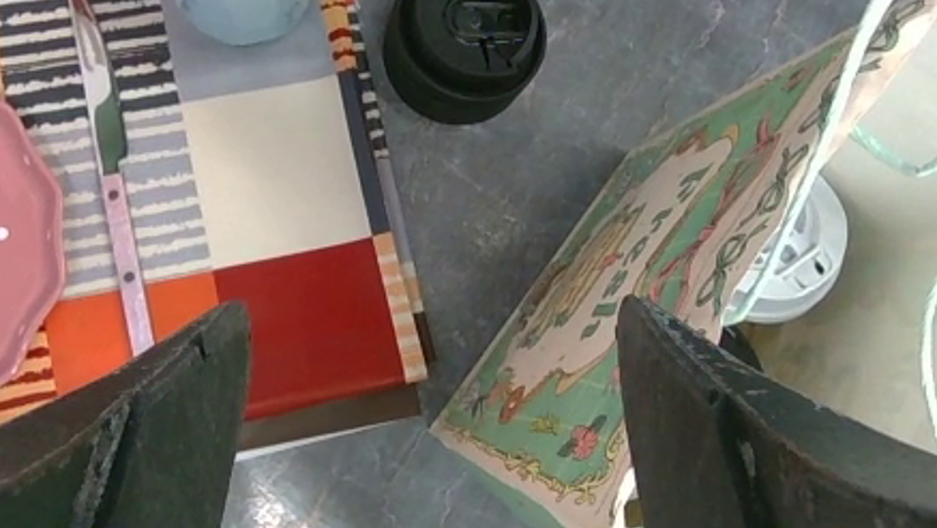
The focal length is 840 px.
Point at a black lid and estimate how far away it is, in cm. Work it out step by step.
Location: (464, 48)
Edges: (394, 7), (533, 76)
Apparent size = √((533 - 394)² + (76 - 7)²) = 155 px
Actual size ≈ 8.6 cm
Depth = focal length × actual size / apparent size = 840 × 8.6 / 155 = 46.6 cm
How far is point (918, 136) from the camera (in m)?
0.33
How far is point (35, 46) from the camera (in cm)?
47.3
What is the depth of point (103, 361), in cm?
45.2
